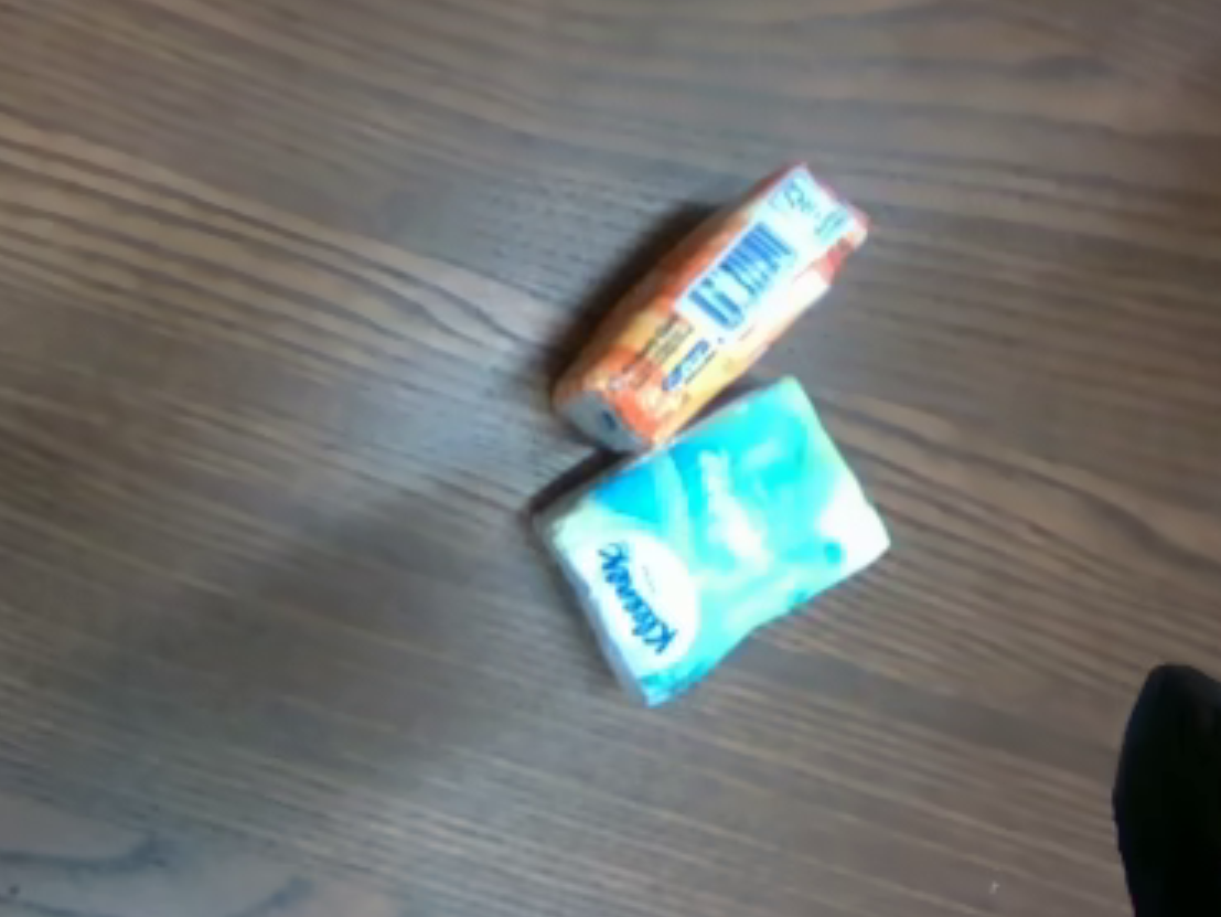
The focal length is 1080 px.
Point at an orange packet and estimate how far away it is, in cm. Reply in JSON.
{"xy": [709, 312], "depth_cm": 24.5}
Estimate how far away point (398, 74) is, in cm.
29.1
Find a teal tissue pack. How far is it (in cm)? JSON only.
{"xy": [723, 528], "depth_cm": 26.2}
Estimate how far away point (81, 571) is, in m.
0.272
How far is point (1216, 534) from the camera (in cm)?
31.2
